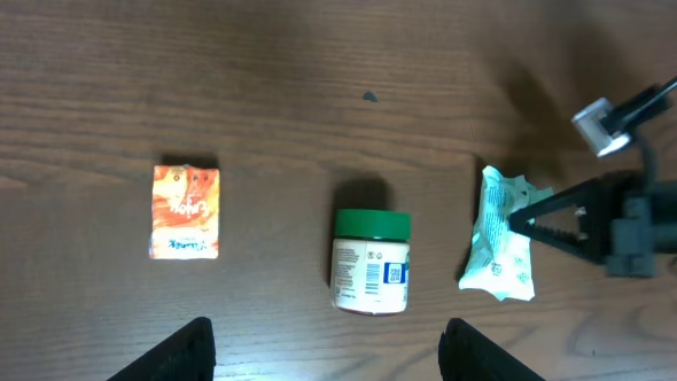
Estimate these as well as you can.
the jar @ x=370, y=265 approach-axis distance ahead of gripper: 18 centimeters
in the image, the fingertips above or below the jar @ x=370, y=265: below
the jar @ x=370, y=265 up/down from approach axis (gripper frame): 10 centimeters down
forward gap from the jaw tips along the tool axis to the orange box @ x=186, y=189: 20 centimeters
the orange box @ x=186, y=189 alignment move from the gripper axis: 11 centimeters left, 5 centimeters down
